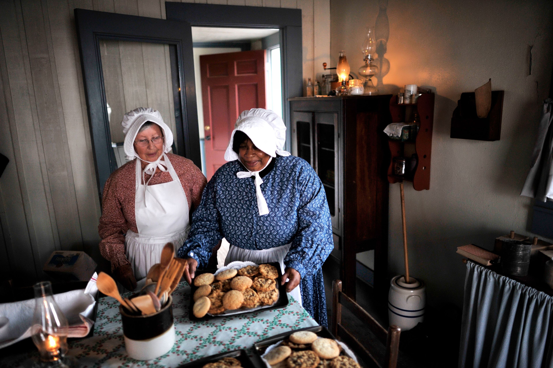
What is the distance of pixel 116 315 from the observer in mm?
1289

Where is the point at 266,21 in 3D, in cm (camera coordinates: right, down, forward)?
(-10, -148, 329)

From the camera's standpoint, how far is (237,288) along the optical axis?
4.26 feet

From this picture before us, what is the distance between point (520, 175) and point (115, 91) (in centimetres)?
283

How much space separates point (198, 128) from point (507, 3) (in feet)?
7.86

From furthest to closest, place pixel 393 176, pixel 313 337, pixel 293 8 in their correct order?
pixel 293 8
pixel 393 176
pixel 313 337

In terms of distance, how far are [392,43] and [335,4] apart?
3.04 ft

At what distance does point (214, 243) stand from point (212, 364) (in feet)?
2.81

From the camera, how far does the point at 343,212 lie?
288 centimetres

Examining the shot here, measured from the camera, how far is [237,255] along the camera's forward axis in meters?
1.85

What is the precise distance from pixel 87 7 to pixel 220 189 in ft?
6.43

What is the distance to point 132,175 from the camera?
77.5 inches

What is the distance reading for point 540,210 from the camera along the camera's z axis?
188 cm

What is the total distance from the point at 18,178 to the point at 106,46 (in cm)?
117

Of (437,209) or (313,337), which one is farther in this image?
(437,209)

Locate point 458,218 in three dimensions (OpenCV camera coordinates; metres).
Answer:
(1.23, 0.23, 2.43)

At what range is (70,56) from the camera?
8.77 ft

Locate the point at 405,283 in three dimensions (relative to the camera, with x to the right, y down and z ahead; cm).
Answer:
(93, 72, 261)

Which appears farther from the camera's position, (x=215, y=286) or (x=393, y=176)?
(x=393, y=176)

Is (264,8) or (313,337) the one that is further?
(264,8)

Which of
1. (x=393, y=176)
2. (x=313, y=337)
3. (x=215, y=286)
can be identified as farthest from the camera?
(x=393, y=176)

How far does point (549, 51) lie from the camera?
1797 mm

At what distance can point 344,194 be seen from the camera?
2824 mm
